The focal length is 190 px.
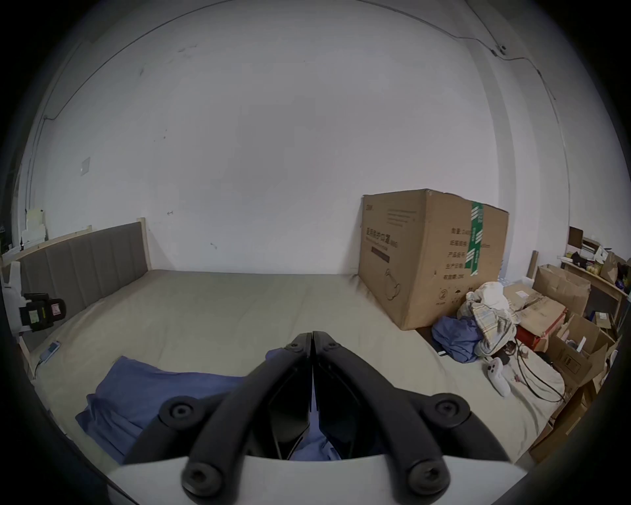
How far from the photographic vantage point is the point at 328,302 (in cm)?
79.7

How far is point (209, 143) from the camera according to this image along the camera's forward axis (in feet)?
2.975

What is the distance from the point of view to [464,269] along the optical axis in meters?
0.555

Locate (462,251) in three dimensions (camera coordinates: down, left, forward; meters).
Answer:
(-0.008, -0.524, 0.536)

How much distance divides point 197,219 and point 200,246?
0.178 m

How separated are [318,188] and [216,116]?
2.701 ft

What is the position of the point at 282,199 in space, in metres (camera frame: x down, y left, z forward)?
(-0.314, 0.193, 1.045)

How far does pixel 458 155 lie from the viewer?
3.426 feet

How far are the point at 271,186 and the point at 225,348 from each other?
0.864 meters

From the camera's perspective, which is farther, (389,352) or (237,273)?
(237,273)

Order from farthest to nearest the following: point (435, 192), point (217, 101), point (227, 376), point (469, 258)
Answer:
point (217, 101) → point (469, 258) → point (435, 192) → point (227, 376)

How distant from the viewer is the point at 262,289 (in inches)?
35.27

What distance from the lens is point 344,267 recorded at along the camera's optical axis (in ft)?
3.887

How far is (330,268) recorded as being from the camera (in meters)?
1.178

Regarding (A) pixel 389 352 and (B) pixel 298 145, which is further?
(B) pixel 298 145

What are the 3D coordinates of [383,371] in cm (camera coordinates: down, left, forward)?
(31.8, -18.4, 41.9)

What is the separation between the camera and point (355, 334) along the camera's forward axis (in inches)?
23.02

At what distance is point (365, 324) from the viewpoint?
0.646 m

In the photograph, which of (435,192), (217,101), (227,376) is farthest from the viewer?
(217,101)

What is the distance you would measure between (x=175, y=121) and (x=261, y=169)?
781 millimetres

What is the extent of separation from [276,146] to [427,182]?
1015 mm

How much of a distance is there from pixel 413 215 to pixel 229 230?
983 mm

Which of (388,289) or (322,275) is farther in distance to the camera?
(322,275)
